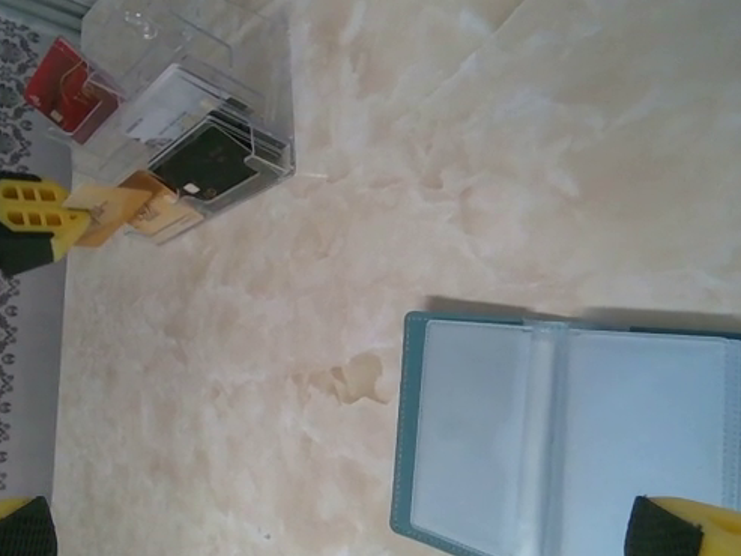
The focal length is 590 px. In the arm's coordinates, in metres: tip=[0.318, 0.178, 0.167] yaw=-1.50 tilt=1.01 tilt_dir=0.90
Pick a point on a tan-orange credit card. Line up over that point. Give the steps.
Tan-orange credit card: pixel (101, 208)
Where the gripper would land: (689, 458)
Error right in the image ≈ -0.337 m
Error up in the image ≈ 0.153 m
Image right, in the arm's axes = (cos(yaw), sin(yaw)) = (cos(-1.50), sin(-1.50)) = (0.071, -0.997)
Image up, in the arm's axes = (-sin(yaw), cos(yaw)) = (0.997, 0.071)
Move = error right × image right + error up × image up = -0.337 × (0.071, -0.997) + 0.153 × (0.997, 0.071) = (0.129, 0.347) m
Target = tip + move = (0.318, 0.178) + (0.129, 0.347) = (0.447, 0.525) m
Distance to move = √(0.129² + 0.347²) = 0.370 m
Lined up before moving (within 0.02 m)? 0.370 ≥ 0.02, so no
